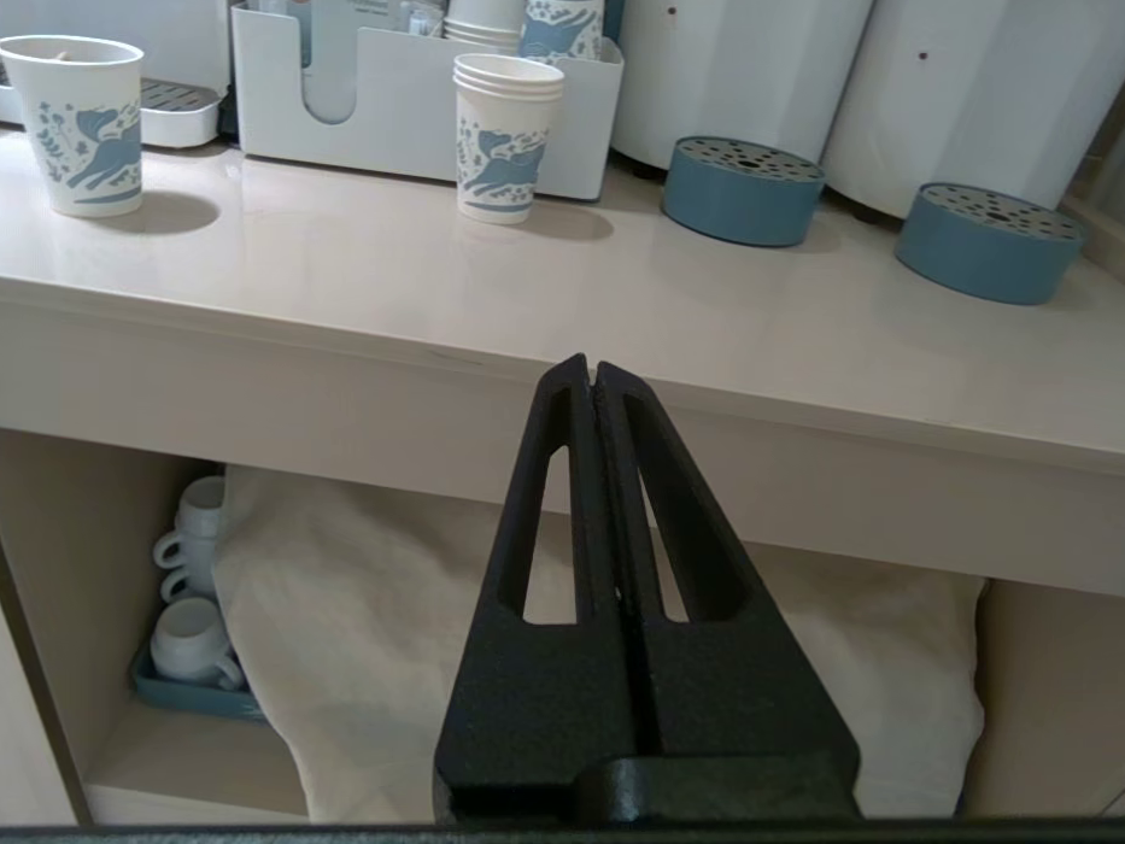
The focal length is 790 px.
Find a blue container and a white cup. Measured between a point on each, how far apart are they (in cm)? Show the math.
Blue container: at (986, 242), depth ≈ 55.3 cm
White cup: at (509, 100), depth ≈ 50.0 cm
Gap in the image plane ≈ 34.5 cm
Depth gap = 55.3 - 50.0 = 5.3 cm
Total distance = √(gap in the image plane² + depth gap²) = √(34.5² + 5.3²) = 34.9 cm
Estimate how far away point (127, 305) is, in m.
0.40
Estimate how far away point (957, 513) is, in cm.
44.0
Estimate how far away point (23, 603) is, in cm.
54.8
